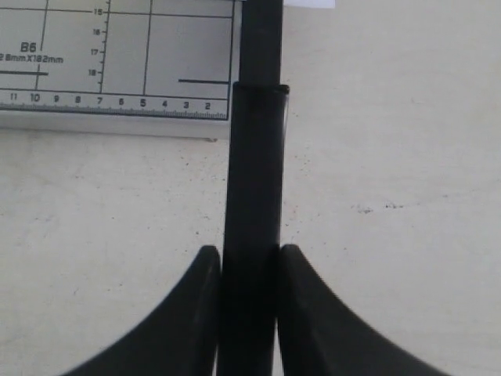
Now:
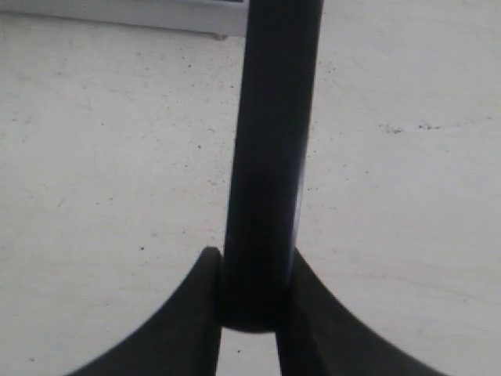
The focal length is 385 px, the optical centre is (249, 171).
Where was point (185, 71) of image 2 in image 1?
[184, 169]
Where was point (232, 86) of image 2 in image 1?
[223, 179]
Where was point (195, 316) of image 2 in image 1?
on the gripper
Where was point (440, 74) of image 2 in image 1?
[398, 160]
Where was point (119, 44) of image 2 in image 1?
[127, 149]
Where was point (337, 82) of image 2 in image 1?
[312, 172]
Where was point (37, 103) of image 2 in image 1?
[58, 203]
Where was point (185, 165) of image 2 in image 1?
[185, 250]
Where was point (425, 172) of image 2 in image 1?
[395, 246]
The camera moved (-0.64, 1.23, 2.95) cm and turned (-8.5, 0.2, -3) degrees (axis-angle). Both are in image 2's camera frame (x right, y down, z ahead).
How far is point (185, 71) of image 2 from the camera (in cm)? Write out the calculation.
In image 1: (184, 169)
Lens distortion: small
Without the rotation = (184, 169) rotated by (8.5, -0.2, 3) degrees = (183, 108)
Shift in y = 108 - 71 = 37 px
Pixels from centre = 108 - 171 = -63 px
Depth = (focal length · move down - pixels from centre · move ahead) / shift = (385 · 1.23 - (-63) · 2.95) / 37 = (473.55 - (-185.85)) / 37 = 659.4 / 37 = 17.8 cm
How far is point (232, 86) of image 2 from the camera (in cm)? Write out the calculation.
In image 1: (223, 179)
Lens distortion: small
Without the rotation = (223, 179) rotated by (8.5, -0.2, 3) degrees = (223, 120)
Shift in y = 120 - 86 = 34 px
Pixels from centre = 120 - 171 = -51 px
Depth = (focal length · move down - pixels from centre · move ahead) / shift = (385 · 1.23 - (-51) · 2.95) / 34 = (473.55 - (-150.45)) / 34 = 624 / 34 = 18.4 cm
